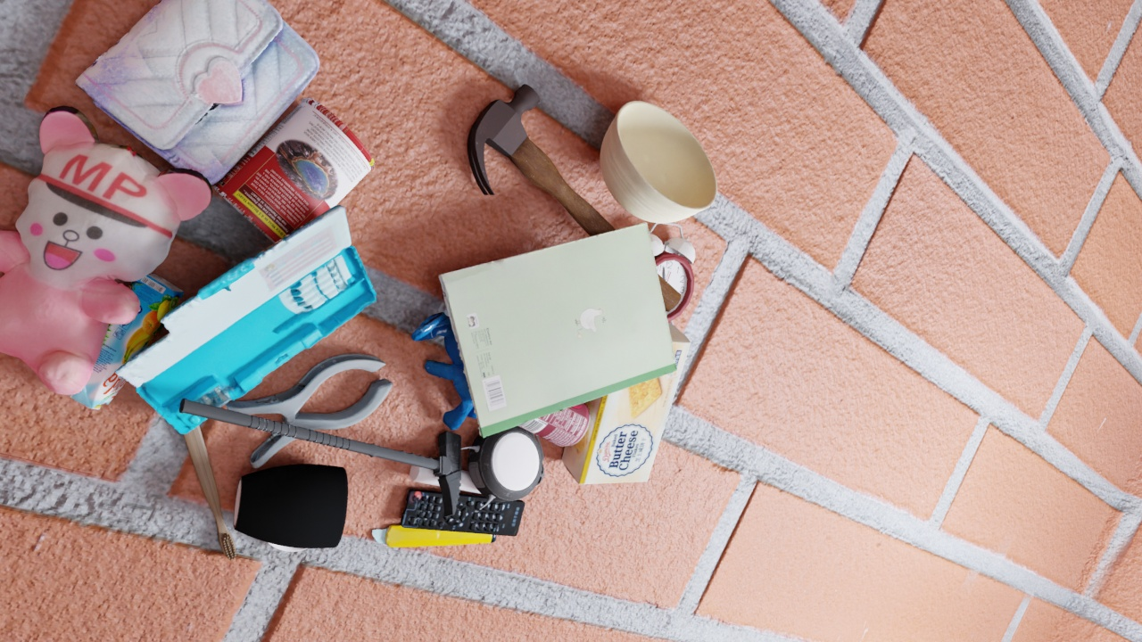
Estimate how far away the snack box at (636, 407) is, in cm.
102.2
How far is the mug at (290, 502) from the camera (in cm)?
84.2
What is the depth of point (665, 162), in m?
0.911
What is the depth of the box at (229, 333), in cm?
73.8
